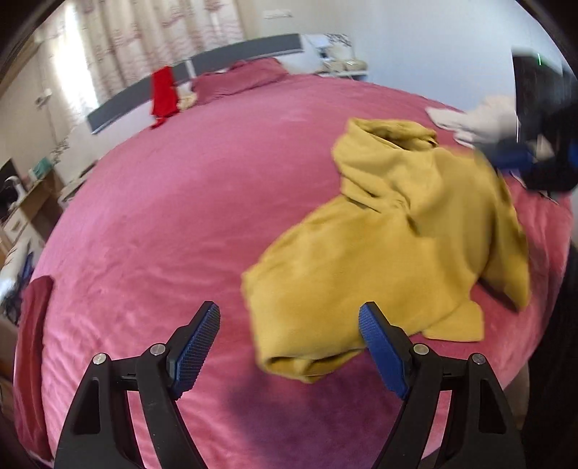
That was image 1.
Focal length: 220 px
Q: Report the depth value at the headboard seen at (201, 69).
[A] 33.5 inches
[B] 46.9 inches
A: [B] 46.9 inches
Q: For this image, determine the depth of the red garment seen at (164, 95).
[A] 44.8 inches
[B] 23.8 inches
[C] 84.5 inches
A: [A] 44.8 inches
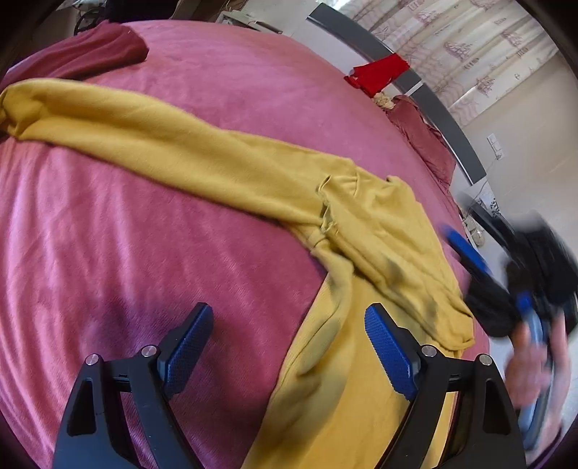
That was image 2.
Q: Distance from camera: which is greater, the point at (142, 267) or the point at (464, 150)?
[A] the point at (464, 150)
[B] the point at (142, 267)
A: [A] the point at (464, 150)
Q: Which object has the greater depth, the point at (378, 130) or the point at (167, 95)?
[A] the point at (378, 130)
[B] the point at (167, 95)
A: [A] the point at (378, 130)
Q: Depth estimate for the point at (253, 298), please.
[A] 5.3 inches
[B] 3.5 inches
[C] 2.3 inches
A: [A] 5.3 inches
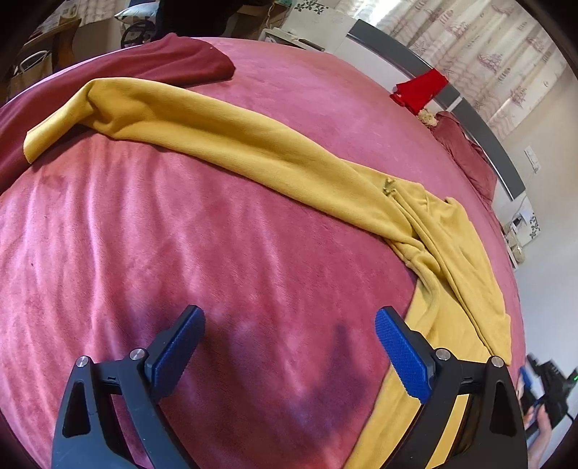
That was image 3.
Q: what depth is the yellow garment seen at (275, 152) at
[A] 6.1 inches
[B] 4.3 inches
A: [A] 6.1 inches
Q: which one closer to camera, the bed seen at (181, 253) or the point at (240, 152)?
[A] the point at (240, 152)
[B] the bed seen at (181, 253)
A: [B] the bed seen at (181, 253)
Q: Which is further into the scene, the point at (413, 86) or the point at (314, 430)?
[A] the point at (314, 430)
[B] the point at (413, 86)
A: [B] the point at (413, 86)
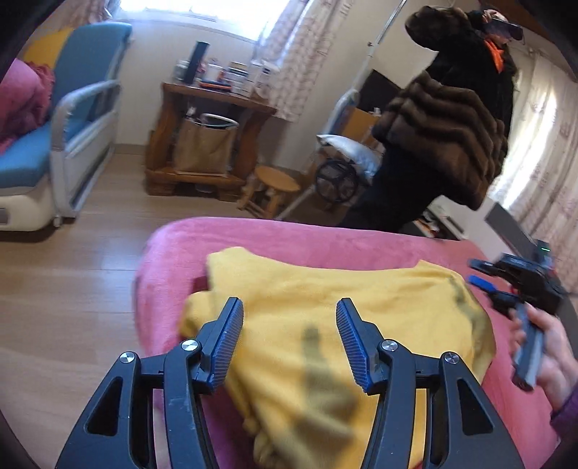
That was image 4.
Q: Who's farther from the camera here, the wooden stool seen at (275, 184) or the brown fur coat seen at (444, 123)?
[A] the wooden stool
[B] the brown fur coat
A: [A] the wooden stool
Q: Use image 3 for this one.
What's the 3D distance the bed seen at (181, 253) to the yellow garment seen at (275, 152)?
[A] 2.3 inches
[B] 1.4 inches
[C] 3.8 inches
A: [C] 3.8 inches
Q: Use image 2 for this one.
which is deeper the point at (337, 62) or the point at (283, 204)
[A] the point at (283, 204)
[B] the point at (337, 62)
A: [B] the point at (337, 62)
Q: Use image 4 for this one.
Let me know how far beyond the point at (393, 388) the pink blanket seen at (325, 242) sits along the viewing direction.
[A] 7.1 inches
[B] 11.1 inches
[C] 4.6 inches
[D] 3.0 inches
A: [B] 11.1 inches
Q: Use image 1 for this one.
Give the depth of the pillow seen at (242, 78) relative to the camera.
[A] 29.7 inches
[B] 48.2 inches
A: [B] 48.2 inches
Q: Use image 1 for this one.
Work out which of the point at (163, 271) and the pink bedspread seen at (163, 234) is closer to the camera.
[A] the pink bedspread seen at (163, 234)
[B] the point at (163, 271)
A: [B] the point at (163, 271)
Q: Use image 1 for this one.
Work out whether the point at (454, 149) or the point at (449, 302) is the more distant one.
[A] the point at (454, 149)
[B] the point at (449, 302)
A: [A] the point at (454, 149)
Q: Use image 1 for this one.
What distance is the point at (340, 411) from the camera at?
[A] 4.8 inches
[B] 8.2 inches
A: [A] 4.8 inches
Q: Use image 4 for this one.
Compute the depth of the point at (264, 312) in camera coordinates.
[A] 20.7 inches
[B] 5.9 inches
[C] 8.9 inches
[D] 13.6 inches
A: [B] 5.9 inches
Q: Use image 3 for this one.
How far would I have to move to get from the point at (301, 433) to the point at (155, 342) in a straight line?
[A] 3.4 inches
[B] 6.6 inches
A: [A] 3.4 inches
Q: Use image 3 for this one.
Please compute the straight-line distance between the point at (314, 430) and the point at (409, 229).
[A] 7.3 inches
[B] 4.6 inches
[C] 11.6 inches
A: [A] 7.3 inches
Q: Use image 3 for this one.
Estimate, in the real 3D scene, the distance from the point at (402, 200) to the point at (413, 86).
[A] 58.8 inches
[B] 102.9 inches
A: [A] 58.8 inches
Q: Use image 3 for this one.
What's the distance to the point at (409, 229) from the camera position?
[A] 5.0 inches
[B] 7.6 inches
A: [B] 7.6 inches
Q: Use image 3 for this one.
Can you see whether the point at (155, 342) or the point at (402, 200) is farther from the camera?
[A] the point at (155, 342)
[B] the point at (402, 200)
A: [B] the point at (402, 200)
